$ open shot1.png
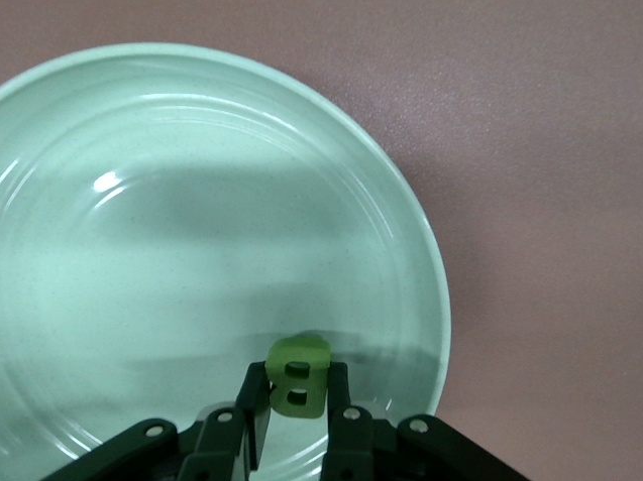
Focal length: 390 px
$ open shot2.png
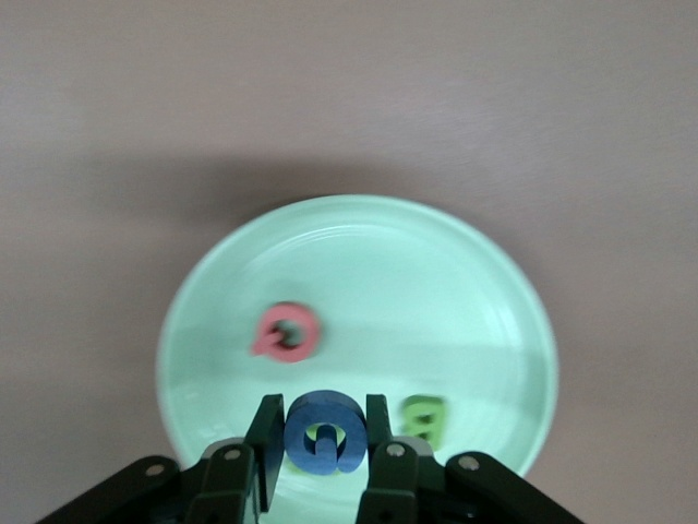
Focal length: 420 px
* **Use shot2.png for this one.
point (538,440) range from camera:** 21.2 centimetres.
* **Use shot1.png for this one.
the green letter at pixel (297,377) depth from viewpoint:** 14.6 centimetres.
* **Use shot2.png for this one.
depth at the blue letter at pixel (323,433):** 15.3 centimetres.
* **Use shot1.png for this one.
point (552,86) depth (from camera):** 14.1 centimetres.
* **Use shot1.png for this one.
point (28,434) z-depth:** 16.5 centimetres.
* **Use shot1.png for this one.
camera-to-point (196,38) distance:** 14.3 centimetres.
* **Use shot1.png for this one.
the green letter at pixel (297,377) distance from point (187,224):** 7.3 centimetres.
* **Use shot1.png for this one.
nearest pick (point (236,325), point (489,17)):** Point (489,17).
